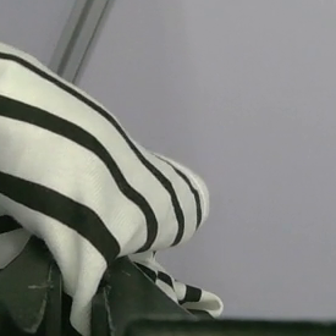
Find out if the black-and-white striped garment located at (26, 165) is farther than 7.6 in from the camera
No.

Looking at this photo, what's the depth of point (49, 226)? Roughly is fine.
Point (49, 226) has a depth from the camera of 4 in.

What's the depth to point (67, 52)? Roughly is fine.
Point (67, 52) is at a depth of 20 in.

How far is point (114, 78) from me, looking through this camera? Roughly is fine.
The camera is separated from point (114, 78) by 22 in.

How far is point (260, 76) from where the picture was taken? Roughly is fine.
The estimated depth of point (260, 76) from the camera is 21 in.

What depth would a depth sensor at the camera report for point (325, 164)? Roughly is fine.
Looking through the camera, point (325, 164) is about 21 in away.

